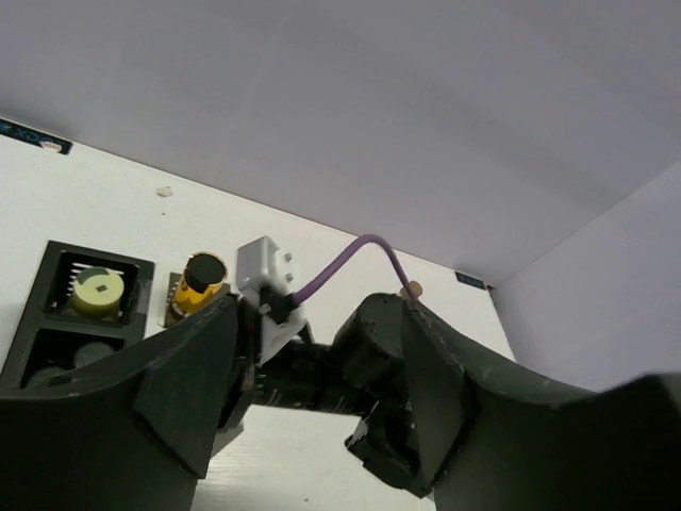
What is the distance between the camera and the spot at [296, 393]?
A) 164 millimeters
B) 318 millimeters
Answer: B
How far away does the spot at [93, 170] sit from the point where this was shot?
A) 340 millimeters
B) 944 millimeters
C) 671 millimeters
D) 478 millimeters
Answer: C
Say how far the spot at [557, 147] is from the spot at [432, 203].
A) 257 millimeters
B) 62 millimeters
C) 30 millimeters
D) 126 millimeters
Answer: A
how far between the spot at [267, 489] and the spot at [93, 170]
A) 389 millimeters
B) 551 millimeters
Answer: B
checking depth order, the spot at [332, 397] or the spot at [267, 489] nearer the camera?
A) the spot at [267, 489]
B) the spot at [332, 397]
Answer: B
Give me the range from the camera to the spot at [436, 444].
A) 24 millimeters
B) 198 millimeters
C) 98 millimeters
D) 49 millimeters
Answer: C
